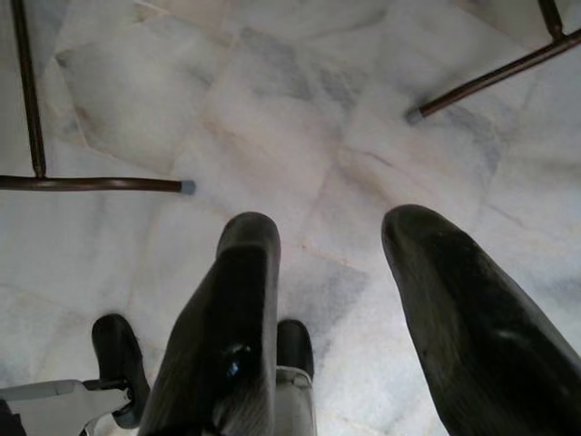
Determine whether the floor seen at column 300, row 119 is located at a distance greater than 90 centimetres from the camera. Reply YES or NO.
NO
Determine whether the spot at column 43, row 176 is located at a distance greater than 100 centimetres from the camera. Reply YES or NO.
NO
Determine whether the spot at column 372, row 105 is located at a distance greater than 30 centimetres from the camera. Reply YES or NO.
YES
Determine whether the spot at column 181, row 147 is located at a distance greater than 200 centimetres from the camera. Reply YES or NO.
NO
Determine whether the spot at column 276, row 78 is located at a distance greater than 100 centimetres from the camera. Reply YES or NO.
NO
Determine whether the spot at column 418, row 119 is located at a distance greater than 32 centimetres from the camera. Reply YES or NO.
YES
